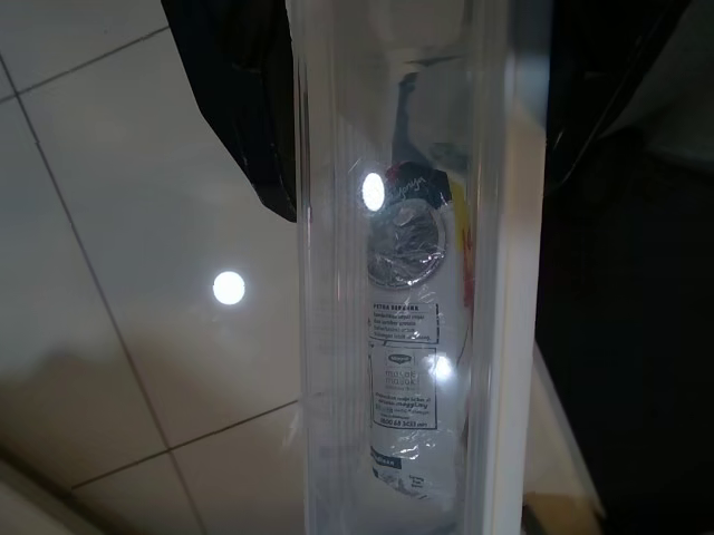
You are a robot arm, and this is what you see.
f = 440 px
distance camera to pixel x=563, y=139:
8.1 centimetres
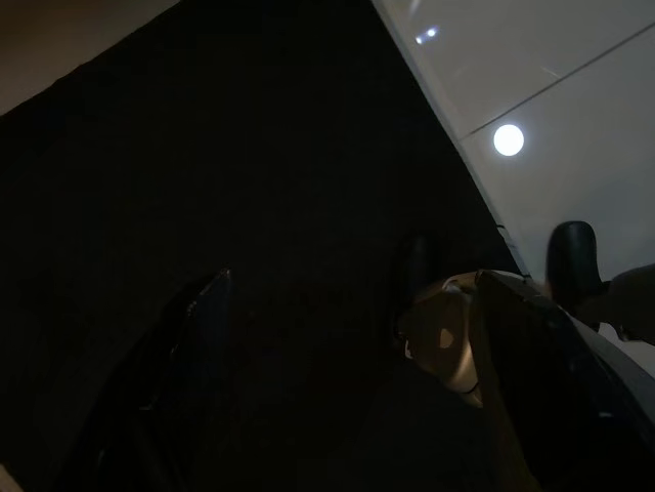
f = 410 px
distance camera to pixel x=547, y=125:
64.0 centimetres
